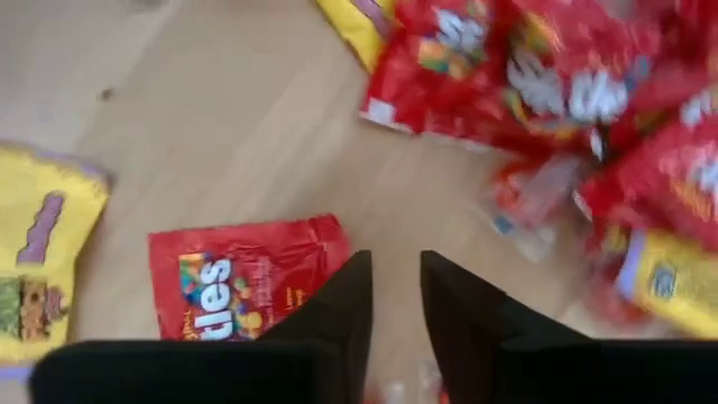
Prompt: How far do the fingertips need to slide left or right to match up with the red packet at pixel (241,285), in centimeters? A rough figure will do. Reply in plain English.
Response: The side offset from the fingertips to the red packet at pixel (241,285) works out to 5 centimeters left.

